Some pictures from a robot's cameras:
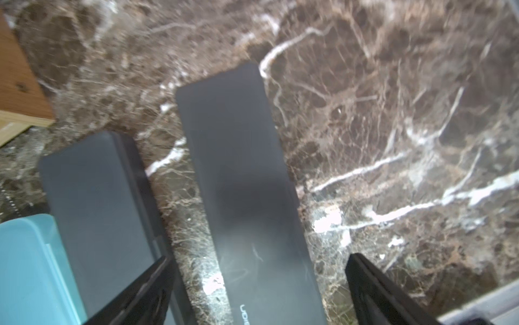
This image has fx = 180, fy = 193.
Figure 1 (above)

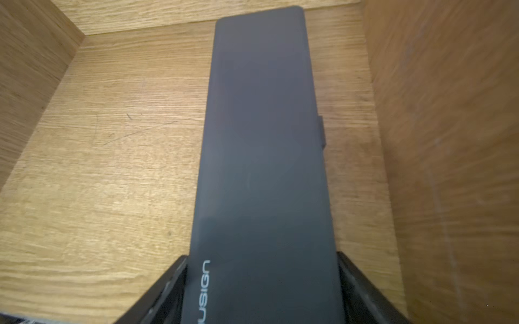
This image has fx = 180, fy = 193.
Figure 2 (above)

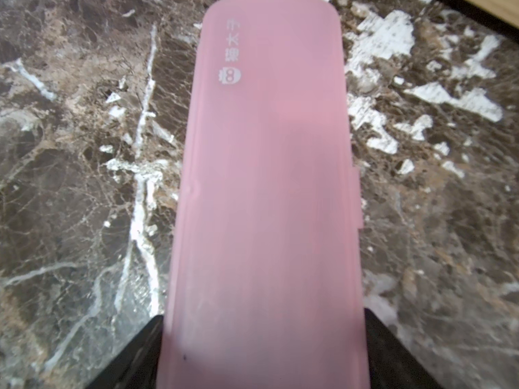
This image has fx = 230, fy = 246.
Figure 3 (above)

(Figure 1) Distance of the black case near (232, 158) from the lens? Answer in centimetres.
Estimated at 14.3 centimetres.
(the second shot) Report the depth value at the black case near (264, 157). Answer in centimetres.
About 9.9 centimetres from the camera.
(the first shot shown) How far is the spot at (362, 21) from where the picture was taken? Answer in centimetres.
It's 15.5 centimetres away.
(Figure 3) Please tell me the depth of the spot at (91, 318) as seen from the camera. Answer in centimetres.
Maybe 10.0 centimetres.
